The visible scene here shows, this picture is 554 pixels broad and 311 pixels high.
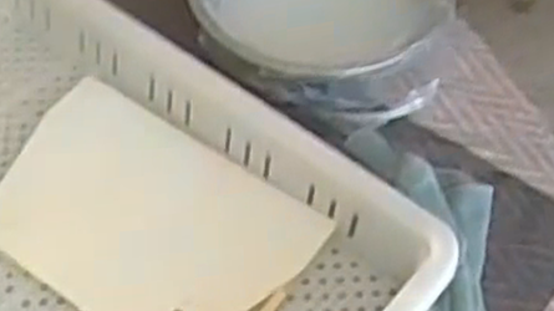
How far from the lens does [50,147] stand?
23.07 inches

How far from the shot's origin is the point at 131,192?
0.575 metres

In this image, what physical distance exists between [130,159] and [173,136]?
30mm

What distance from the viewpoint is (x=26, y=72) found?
2.074 ft

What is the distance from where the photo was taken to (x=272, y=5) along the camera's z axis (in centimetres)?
67.1

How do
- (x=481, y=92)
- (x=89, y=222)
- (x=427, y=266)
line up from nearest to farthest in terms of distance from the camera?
(x=427, y=266) < (x=89, y=222) < (x=481, y=92)

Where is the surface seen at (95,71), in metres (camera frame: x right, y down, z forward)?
(-0.116, -0.054, 0.629)

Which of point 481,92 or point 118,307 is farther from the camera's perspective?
point 481,92

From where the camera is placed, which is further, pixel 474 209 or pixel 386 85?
pixel 386 85

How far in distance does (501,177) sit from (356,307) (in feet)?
0.424

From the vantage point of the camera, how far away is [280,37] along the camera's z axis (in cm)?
66.3

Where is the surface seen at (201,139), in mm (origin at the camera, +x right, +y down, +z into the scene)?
(-46, -9, 592)

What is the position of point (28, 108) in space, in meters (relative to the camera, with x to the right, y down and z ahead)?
(-0.155, -0.029, 0.615)

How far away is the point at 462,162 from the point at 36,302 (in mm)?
262

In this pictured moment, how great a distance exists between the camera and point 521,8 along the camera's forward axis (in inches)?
67.59

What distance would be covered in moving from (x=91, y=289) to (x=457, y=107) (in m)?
0.255

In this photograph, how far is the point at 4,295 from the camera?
0.539 meters

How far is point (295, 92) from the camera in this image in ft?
1.990

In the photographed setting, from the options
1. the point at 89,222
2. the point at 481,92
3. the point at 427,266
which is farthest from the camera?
the point at 481,92

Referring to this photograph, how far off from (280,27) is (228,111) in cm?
11.1

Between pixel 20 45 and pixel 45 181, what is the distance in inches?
4.64

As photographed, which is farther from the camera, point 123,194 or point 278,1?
point 278,1

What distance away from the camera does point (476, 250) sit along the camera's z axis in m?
0.548
